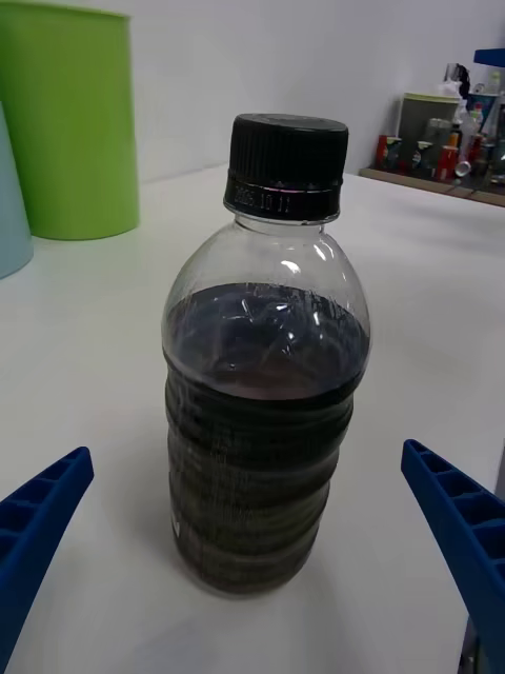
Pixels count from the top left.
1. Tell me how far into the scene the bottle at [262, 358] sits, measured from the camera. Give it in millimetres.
around 111 mm
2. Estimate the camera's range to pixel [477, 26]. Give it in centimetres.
around 186.2 cm
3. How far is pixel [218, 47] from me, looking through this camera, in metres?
around 0.710 m
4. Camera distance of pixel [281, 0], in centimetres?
around 79.0 cm
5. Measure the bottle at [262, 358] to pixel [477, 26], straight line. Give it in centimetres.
around 247.6 cm
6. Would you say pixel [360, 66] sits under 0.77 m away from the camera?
no
